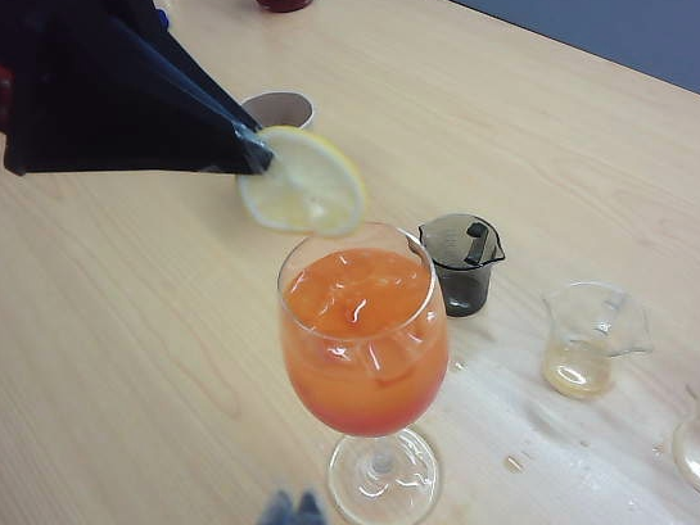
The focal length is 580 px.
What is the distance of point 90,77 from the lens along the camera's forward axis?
0.588ft

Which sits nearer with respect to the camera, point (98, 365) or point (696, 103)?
point (98, 365)

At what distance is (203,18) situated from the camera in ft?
2.851

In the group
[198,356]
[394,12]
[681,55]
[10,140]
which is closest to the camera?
[10,140]

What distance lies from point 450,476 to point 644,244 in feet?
0.875

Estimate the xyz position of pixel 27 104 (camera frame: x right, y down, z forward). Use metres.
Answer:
(-0.097, -0.047, 0.178)

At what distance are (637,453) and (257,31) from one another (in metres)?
0.707

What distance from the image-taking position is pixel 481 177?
1.879 ft

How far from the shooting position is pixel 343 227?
223mm

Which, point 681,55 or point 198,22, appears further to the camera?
point 198,22

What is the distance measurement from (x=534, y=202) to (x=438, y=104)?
0.612ft

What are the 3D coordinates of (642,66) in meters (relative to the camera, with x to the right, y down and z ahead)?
(0.331, -0.222, 0.667)

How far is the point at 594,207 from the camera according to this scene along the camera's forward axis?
0.530m

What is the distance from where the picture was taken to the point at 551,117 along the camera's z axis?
62.6 centimetres

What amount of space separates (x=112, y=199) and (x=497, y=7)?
21.52 inches

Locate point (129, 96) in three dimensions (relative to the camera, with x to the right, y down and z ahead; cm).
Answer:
(-7.0, -5.3, 18.8)

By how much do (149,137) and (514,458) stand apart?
0.305 meters

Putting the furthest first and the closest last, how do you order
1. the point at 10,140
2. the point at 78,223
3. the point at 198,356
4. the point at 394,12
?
the point at 394,12 → the point at 78,223 → the point at 198,356 → the point at 10,140

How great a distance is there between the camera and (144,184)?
61.7 centimetres

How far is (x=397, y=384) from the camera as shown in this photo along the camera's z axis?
9.16 inches

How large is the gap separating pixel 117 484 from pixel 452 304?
0.272 m

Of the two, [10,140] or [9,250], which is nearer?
[10,140]

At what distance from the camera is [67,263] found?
0.548 m
